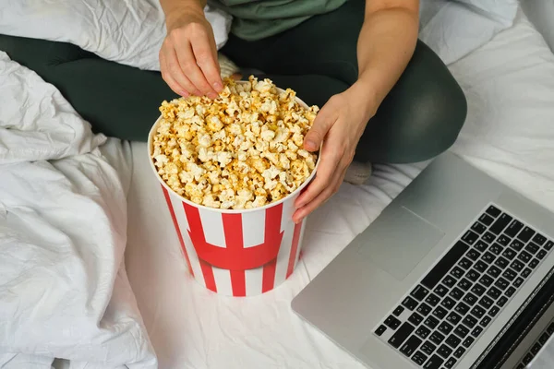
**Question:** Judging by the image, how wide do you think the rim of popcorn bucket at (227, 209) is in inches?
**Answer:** 8.3 inches

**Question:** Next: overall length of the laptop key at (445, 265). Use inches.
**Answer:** 3.4 inches

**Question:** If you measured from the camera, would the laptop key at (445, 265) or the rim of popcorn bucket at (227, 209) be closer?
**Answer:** The rim of popcorn bucket

